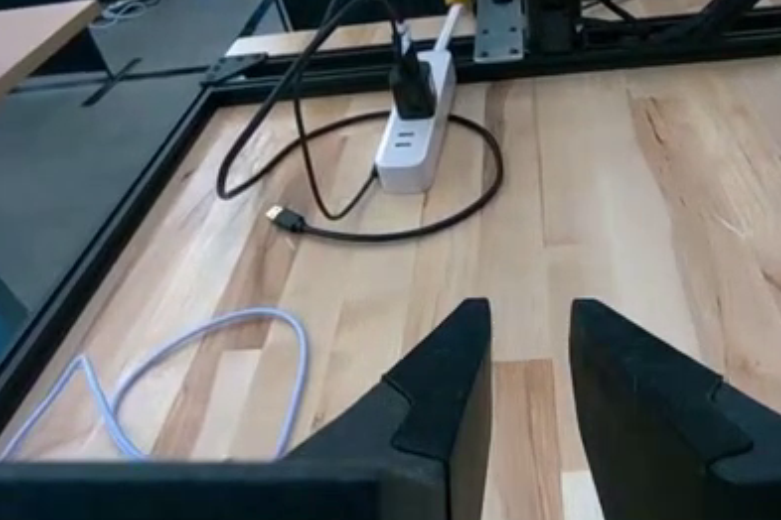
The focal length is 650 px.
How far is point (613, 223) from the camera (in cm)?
47.1
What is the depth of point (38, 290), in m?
1.78
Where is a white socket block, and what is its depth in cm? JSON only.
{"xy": [408, 157], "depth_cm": 51.6}
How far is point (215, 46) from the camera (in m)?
3.02
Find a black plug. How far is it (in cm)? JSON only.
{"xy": [412, 72], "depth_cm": 53.8}
